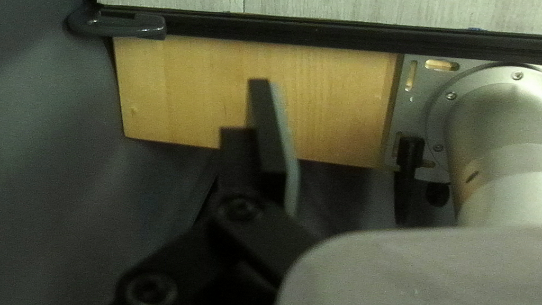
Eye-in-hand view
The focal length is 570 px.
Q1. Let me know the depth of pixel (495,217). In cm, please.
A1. Looks like 39 centimeters.

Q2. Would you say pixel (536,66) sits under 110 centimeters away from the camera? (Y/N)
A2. Y

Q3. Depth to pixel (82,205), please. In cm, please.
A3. That's 56 centimeters.

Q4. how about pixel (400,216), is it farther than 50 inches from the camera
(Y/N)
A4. N

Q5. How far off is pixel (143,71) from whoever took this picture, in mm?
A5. About 579 millimeters from the camera.

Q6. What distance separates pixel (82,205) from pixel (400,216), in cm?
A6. The distance is about 32 centimeters.

